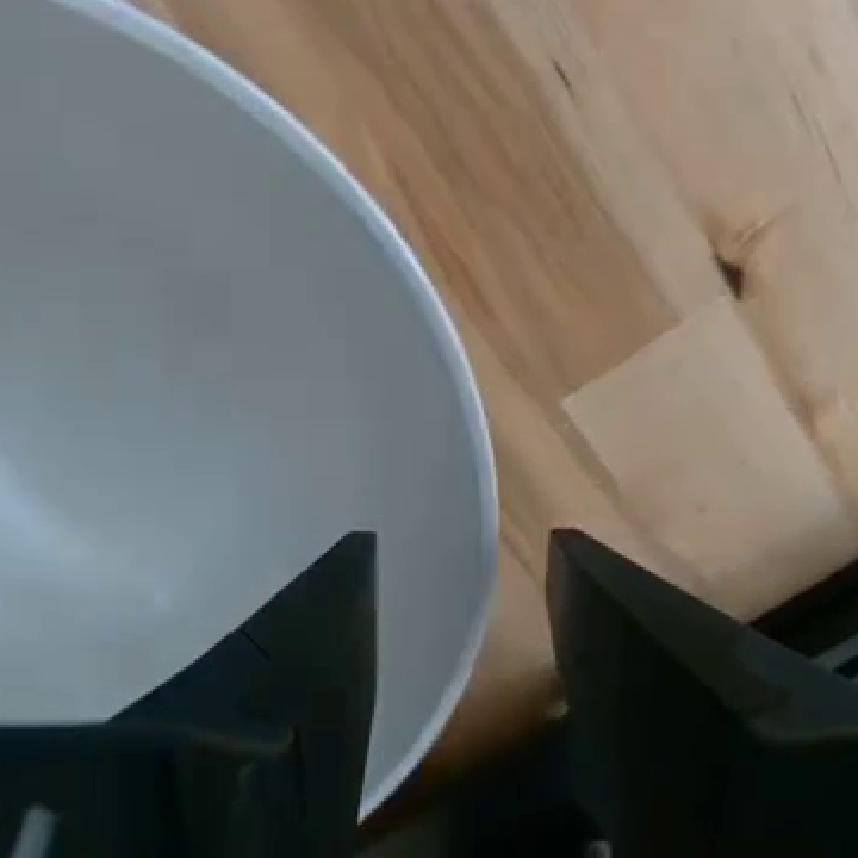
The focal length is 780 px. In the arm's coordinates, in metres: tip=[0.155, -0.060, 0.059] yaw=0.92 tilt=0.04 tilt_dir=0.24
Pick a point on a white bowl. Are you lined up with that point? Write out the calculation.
White bowl: pixel (46, 368)
Going straight down, the gripper lands at: (464, 529)
Gap right in the image ~ -0.086 m
Gap up in the image ~ 0.007 m
Image right, in the arm's axes = (cos(yaw), sin(yaw)) = (cos(0.92), sin(0.92)) = (0.606, 0.796)
Image up, in the arm's axes = (-sin(yaw), cos(yaw)) = (-0.796, 0.606)
Move = gap right * image right + gap up * image up = -0.086 * (0.606, 0.796) + 0.007 * (-0.796, 0.606) = (-0.058, -0.064) m
Target = tip + move = (0.155, -0.060) + (-0.058, -0.064) = (0.097, -0.124) m
Distance to move = sqrt((-0.058)**2 + (-0.064)**2) = 0.086 m
Lined up (within 0.02 m)? 0.086 >= 0.02, so no
